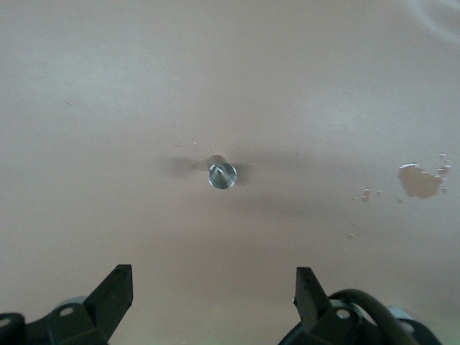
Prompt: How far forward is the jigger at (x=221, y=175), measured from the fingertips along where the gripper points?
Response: 32.8 cm.

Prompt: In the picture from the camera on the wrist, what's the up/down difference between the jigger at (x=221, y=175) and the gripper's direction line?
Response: Up: 3.5 cm.

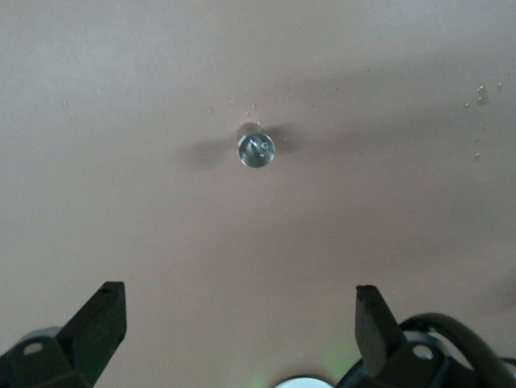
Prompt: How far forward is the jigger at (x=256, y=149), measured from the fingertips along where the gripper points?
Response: 35.3 cm.

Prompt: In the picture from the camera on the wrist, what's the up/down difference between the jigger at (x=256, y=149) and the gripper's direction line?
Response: Up: 4.0 cm.

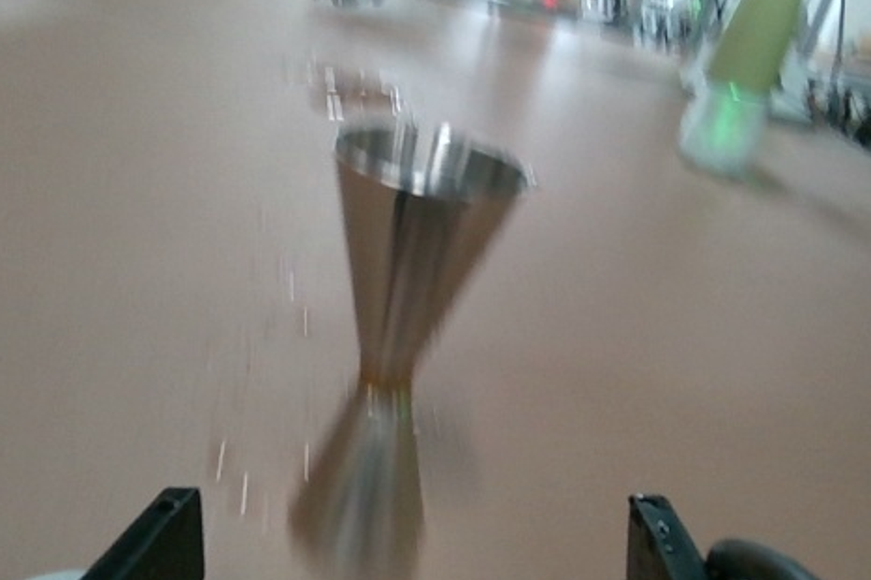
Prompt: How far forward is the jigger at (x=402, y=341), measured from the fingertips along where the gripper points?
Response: 7.1 cm.

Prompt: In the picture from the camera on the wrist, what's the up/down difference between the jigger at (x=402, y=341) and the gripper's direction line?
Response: Up: 2.8 cm.

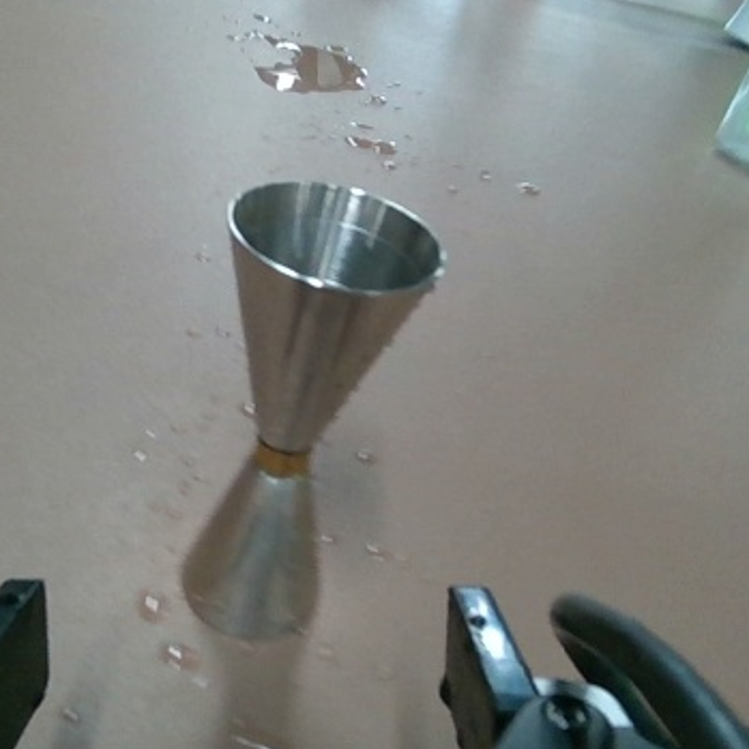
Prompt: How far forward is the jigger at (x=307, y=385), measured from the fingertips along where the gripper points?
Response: 2.4 cm.

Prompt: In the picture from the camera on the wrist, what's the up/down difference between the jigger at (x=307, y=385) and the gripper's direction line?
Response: Up: 4.7 cm.

